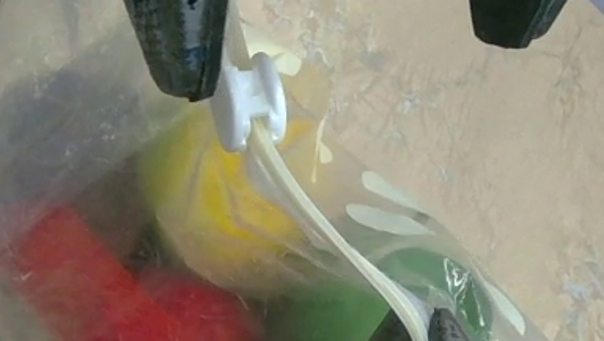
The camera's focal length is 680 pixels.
the point at 601,278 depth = 0.42 meters
more remote of the point at 183,65 and the point at 335,66 = the point at 335,66
the point at 584,228 distance from viewpoint = 0.43 meters
depth to the point at 263,161 = 0.12 meters
relative depth the point at 244,7 wrt the point at 187,57 = 0.30 meters
line length the point at 584,228 to the point at 187,57 = 0.40 meters
